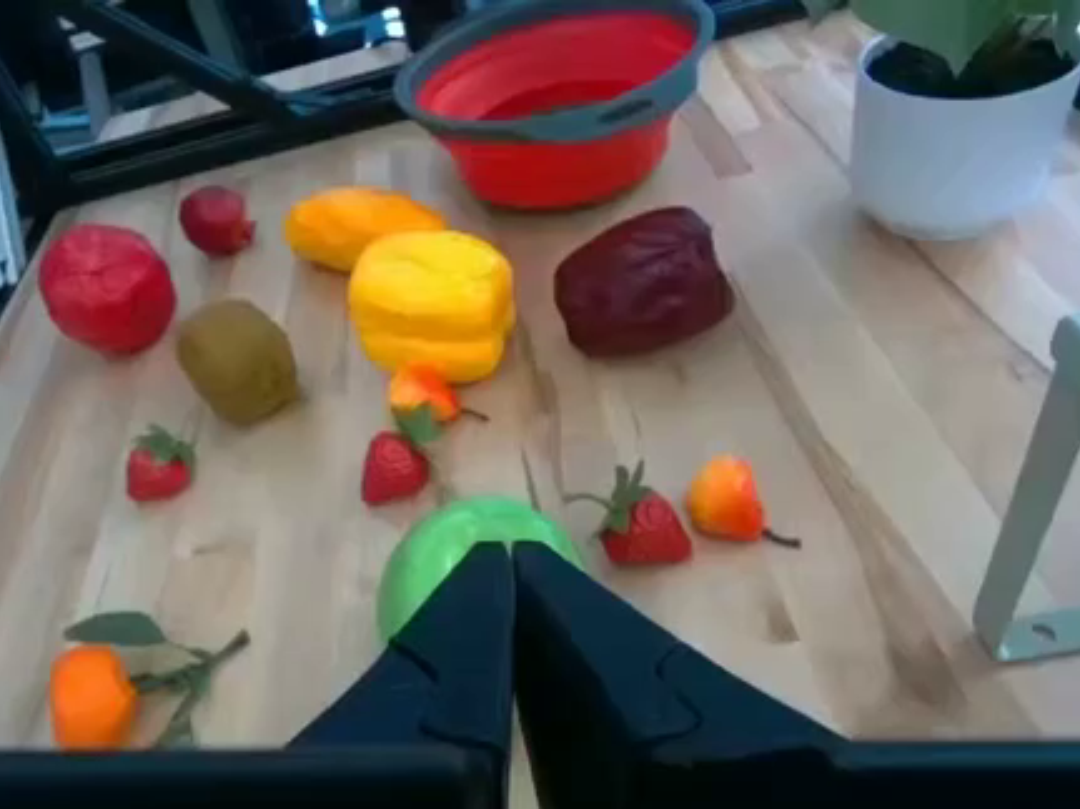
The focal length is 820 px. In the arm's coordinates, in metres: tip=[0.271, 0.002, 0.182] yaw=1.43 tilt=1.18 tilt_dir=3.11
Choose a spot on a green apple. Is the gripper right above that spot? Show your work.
Green apple: at (492, 517)
Going straight down, the gripper lands: below the image
Error right in the image ~ -0.029 m
Error up in the image ~ 0.123 m
Image right, in the arm's axes = (cos(yaw), sin(yaw)) = (cos(1.43), sin(1.43)) = (0.140, 0.990)
Image up, in the arm's axes = (-sin(yaw), cos(yaw)) = (-0.990, 0.140)
Move = error right * image right + error up * image up = -0.029 * (0.140, 0.990) + 0.123 * (-0.990, 0.140) = (-0.126, -0.011) m
New position = tip + move = (0.271, 0.002) + (-0.126, -0.011) = (0.145, -0.009) m
Length of the move = sqrt((-0.126)**2 + (-0.011)**2) = 0.126 m
Lined up (within 0.02 m)? 0.126 >= 0.02, so no
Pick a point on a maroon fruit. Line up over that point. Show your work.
Maroon fruit: at (642, 286)
Going straight down, the gripper lands: below the image
Error right in the image ~ 0.045 m
Error up in the image ~ 0.258 m
Image right, in the arm's axes = (cos(yaw), sin(yaw)) = (cos(1.43), sin(1.43)) = (0.140, 0.990)
Image up, in the arm's axes = (-sin(yaw), cos(yaw)) = (-0.990, 0.140)
Move = error right * image right + error up * image up = 0.045 * (0.140, 0.990) + 0.258 * (-0.990, 0.140) = (-0.249, 0.081) m
New position = tip + move = (0.271, 0.002) + (-0.249, 0.081) = (0.022, 0.083) m
Length of the move = sqrt((-0.249)**2 + 0.081**2) = 0.262 m
Lined up already (within 0.02 m)? 0.262 >= 0.02, so no
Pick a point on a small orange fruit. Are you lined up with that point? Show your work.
Small orange fruit: at (91, 690)
Going straight down, the gripper lands: below the image
Error right in the image ~ -0.191 m
Error up in the image ~ 0.092 m
Image right, in the arm's axes = (cos(yaw), sin(yaw)) = (cos(1.43), sin(1.43)) = (0.140, 0.990)
Image up, in the arm's axes = (-sin(yaw), cos(yaw)) = (-0.990, 0.140)
Move = error right * image right + error up * image up = -0.191 * (0.140, 0.990) + 0.092 * (-0.990, 0.140) = (-0.118, -0.176) m
New position = tip + move = (0.271, 0.002) + (-0.118, -0.176) = (0.153, -0.174) m
Length of the move = sqrt((-0.118)**2 + (-0.176)**2) = 0.212 m
Lined up (within 0.02 m)? 0.212 >= 0.02, so no
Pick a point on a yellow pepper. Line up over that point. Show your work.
Yellow pepper: at (432, 279)
Going straight down, the gripper lands: below the image
Error right in the image ~ -0.052 m
Error up in the image ~ 0.280 m
Image right, in the arm's axes = (cos(yaw), sin(yaw)) = (cos(1.43), sin(1.43)) = (0.140, 0.990)
Image up, in the arm's axes = (-sin(yaw), cos(yaw)) = (-0.990, 0.140)
Move = error right * image right + error up * image up = -0.052 * (0.140, 0.990) + 0.280 * (-0.990, 0.140) = (-0.284, -0.012) m
New position = tip + move = (0.271, 0.002) + (-0.284, -0.012) = (-0.013, -0.010) m
Length of the move = sqrt((-0.284)**2 + (-0.012)**2) = 0.284 m
Lined up already (within 0.02 m)? 0.284 >= 0.02, so no
